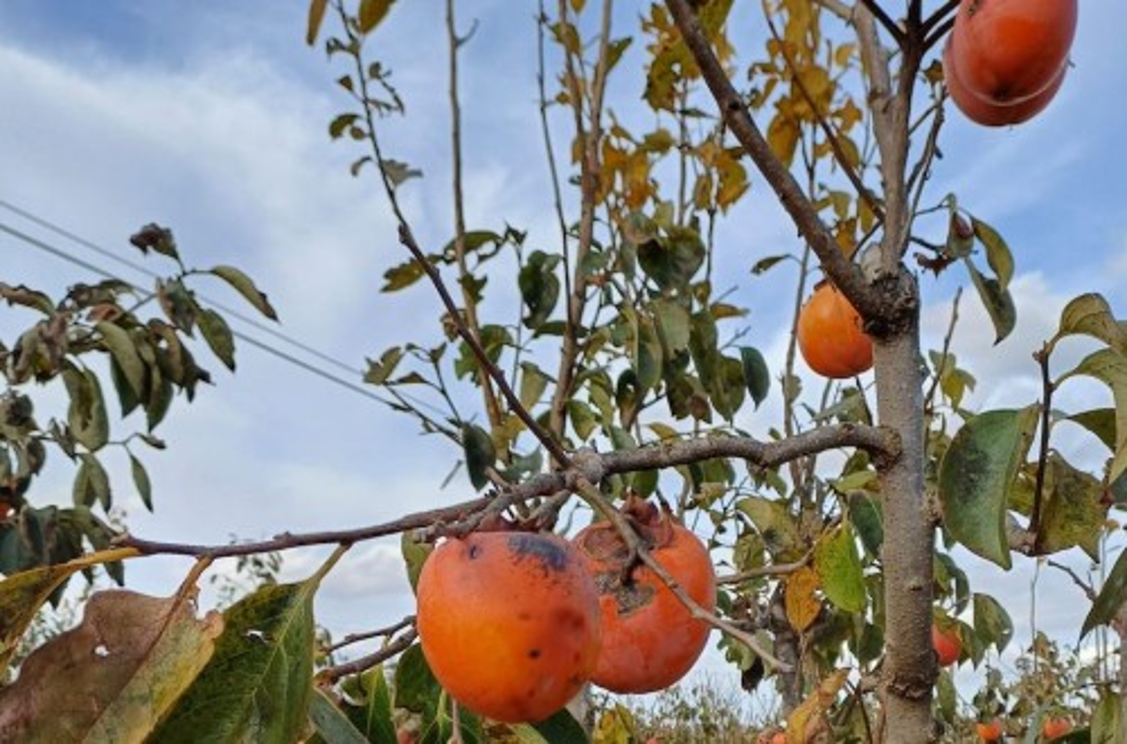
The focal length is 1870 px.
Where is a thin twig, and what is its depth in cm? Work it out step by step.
Pixel: (555, 485)
Edge pixels: (122, 546), (886, 431)
Size in the image = √((886 − 122)² + (546 − 431)²) = 773 px
True size ≈ 31.4 cm
Distance from the camera = focal length × true size / size in the image = 1870 × 31.4 / 773 = 76.0 cm
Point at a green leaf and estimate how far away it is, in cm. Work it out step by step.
Pixel: (983, 479)
Edge pixels: (968, 548), (999, 411)
Size in the image = √((999 − 968)² + (548 − 411)²) = 140 px
True size ≈ 6.3 cm
Distance from the camera = focal length × true size / size in the image = 1870 × 6.3 / 140 = 84.2 cm
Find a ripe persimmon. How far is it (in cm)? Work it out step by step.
Pixel: (648, 600)
Edge pixels: (641, 499), (650, 691)
Size in the image = √((650 − 641)² + (691 − 499)²) = 192 px
True size ≈ 8.1 cm
Distance from the camera = focal length × true size / size in the image = 1870 × 8.1 / 192 = 78.9 cm
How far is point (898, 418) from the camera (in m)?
0.854
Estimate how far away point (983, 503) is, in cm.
83.1
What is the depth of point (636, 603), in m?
0.782
